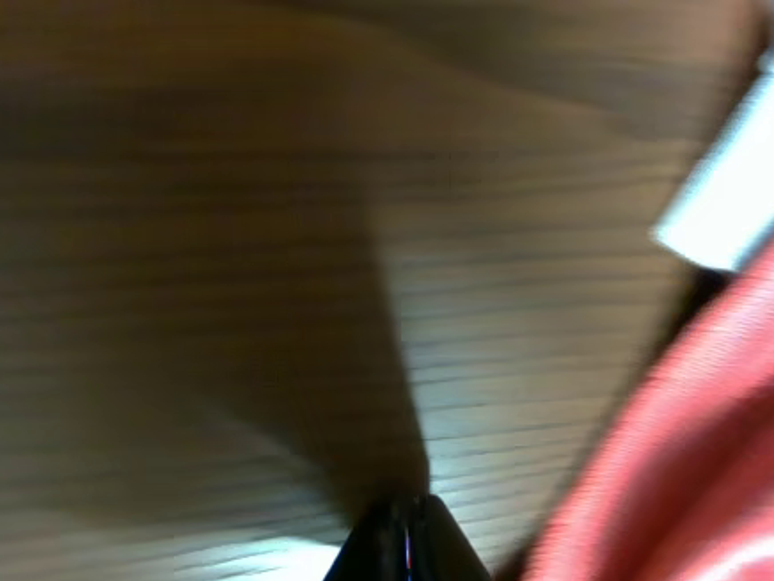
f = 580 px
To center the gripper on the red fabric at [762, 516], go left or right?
Right
